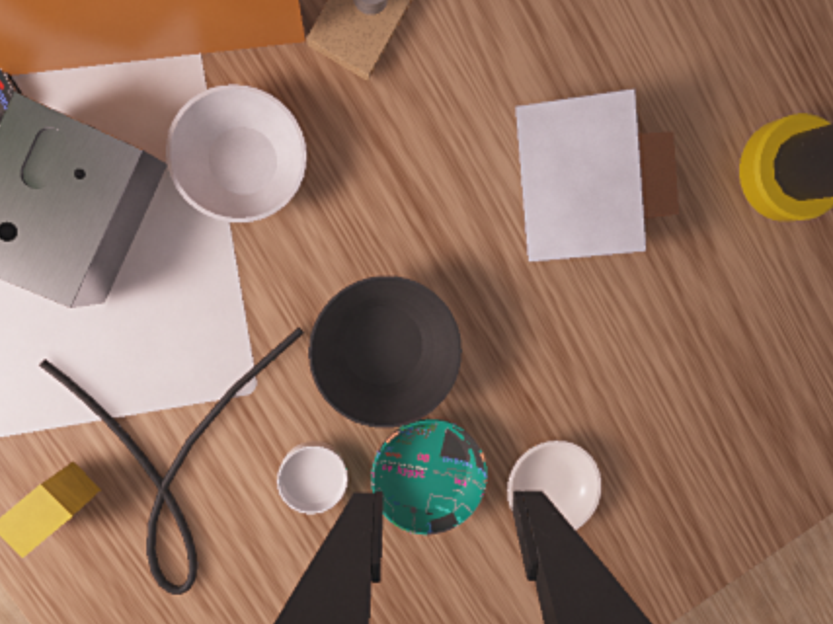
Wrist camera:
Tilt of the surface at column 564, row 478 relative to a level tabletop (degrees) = 2 degrees
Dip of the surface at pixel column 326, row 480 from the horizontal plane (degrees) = 0 degrees
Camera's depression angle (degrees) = 82 degrees
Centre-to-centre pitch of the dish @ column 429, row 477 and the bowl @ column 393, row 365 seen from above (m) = 0.110 metres
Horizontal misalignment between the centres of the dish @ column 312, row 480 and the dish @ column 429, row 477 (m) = 0.093 metres
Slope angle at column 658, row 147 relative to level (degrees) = 0 degrees
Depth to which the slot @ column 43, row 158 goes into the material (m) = 0.003 metres
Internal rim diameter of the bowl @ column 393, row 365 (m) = 0.111 metres
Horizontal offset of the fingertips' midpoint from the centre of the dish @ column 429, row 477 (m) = 0.112 metres
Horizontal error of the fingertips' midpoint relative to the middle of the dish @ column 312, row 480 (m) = 0.119 metres
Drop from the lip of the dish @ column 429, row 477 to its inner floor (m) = 0.022 metres
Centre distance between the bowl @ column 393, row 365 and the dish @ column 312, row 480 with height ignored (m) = 0.119 metres
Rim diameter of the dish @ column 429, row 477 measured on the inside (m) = 0.090 metres
